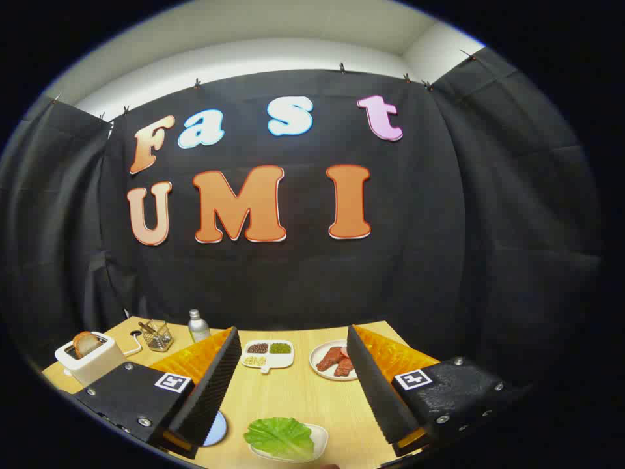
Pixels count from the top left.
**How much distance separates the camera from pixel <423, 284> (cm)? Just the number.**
72.0

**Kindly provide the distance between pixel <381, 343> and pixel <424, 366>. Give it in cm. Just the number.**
3.6

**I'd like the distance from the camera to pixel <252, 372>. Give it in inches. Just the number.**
17.3

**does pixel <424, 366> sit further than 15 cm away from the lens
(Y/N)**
N

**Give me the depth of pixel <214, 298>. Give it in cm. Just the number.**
75.6

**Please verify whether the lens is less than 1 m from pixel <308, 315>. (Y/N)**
Y

